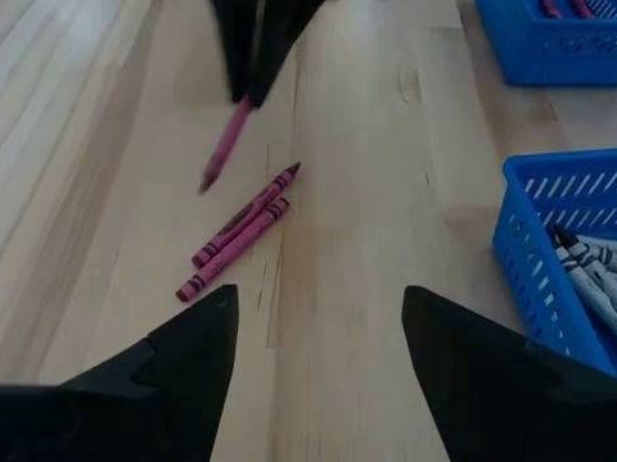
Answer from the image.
**The blue basket located at (616, 193): offset from the fingertips, in the hand frame?**
6.2 inches right, then 0.2 inches up, then 4.3 inches forward

**What's the left-right and up-down distance between where the gripper is pointing and the magenta crayon located at (282, 180)?**
0.5 inches left, then 0.0 inches up

**How far is the magenta crayon located at (282, 180) from me, looking through this camera?**
roughly 10.0 inches

